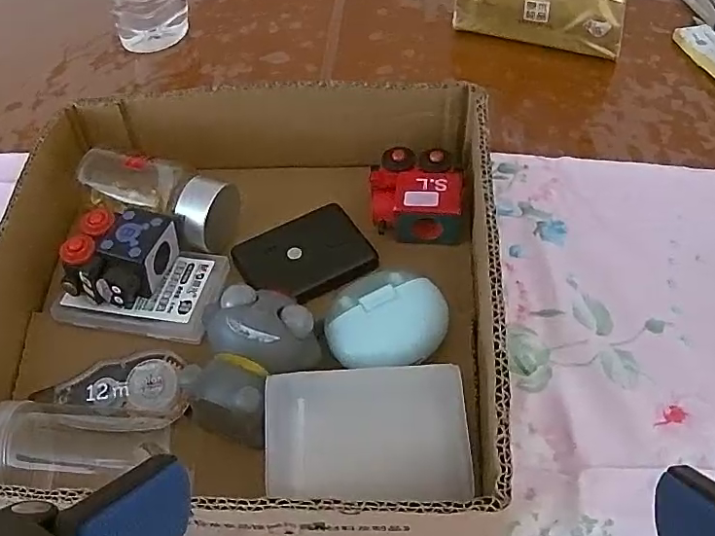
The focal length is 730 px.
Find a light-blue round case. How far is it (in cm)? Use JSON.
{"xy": [387, 323], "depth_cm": 33.3}
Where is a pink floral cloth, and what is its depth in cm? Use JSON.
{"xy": [674, 313], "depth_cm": 39.2}
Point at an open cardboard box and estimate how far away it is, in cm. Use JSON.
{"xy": [494, 255], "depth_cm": 31.9}
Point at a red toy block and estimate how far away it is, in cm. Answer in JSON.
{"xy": [421, 201], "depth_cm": 38.0}
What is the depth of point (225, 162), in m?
0.432
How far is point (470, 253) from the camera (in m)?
0.394
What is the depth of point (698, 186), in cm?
45.2
